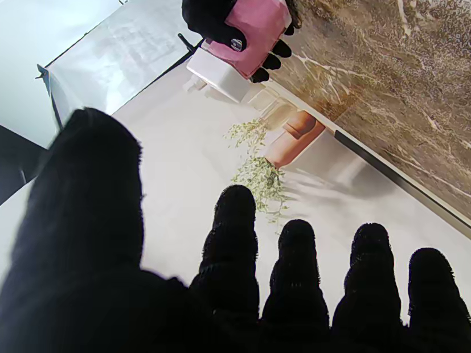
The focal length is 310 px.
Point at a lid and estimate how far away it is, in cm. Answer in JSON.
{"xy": [218, 77], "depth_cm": 37.6}
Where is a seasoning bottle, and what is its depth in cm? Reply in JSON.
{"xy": [252, 28], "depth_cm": 37.3}
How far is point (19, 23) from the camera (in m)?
2.609
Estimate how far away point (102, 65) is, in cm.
251.5
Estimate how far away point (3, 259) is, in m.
0.901
